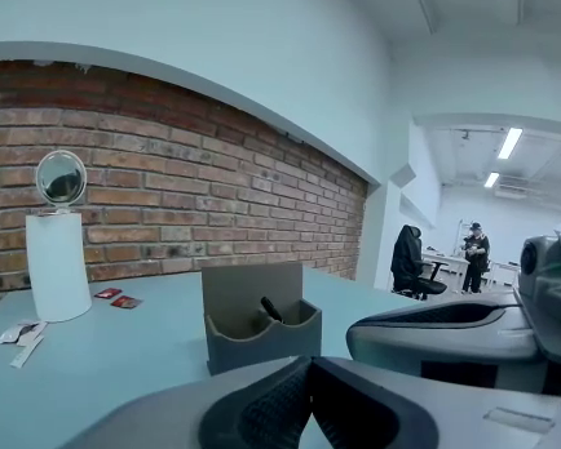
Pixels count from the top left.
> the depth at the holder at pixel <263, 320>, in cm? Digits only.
24
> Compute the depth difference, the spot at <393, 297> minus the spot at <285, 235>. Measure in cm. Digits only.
-43
